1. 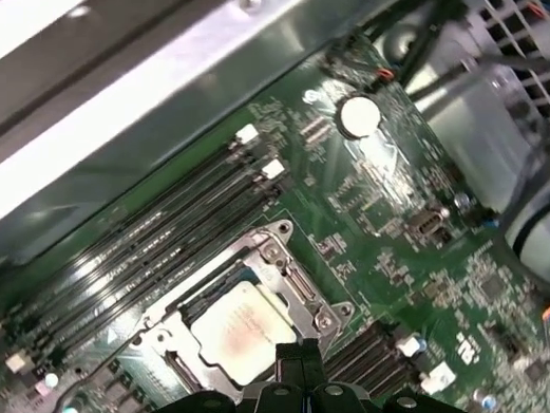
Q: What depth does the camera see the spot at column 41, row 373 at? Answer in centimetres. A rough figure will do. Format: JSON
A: {"result_cm": 19}
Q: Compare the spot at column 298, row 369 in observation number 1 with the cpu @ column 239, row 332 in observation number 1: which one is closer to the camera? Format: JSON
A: {"result": "spot at column 298, row 369 in observation number 1"}
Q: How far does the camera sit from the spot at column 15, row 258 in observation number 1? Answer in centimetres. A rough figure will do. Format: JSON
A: {"result_cm": 20}
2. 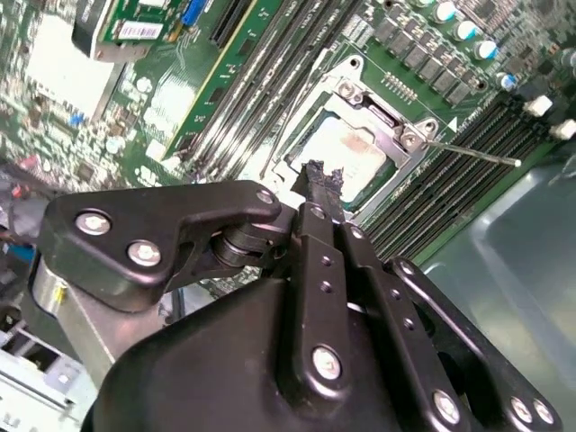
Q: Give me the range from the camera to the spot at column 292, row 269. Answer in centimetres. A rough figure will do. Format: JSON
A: {"result_cm": 9}
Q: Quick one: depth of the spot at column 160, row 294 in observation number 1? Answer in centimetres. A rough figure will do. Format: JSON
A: {"result_cm": 21}
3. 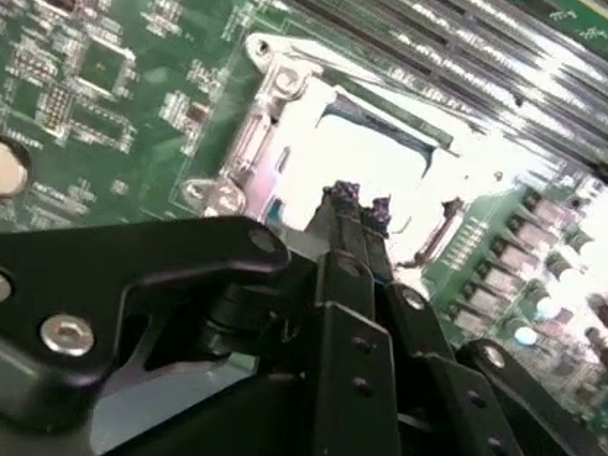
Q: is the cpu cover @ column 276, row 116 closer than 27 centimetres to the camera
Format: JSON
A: {"result": true}
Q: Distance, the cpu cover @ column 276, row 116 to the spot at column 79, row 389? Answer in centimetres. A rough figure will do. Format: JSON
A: {"result_cm": 14}
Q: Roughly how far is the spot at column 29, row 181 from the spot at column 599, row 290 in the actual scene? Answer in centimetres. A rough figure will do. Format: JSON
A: {"result_cm": 22}
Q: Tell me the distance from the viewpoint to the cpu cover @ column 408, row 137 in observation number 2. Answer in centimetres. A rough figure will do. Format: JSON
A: {"result_cm": 20}
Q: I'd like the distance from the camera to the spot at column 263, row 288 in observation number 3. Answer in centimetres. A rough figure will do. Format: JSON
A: {"result_cm": 11}
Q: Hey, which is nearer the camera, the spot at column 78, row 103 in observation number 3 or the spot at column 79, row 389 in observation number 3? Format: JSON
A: {"result": "spot at column 79, row 389 in observation number 3"}
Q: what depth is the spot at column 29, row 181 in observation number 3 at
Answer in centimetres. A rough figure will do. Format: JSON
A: {"result_cm": 21}
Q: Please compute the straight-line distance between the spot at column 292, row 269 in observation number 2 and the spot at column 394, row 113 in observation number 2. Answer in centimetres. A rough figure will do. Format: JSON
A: {"result_cm": 14}
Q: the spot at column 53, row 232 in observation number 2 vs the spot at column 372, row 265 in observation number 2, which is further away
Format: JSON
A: {"result": "spot at column 372, row 265 in observation number 2"}
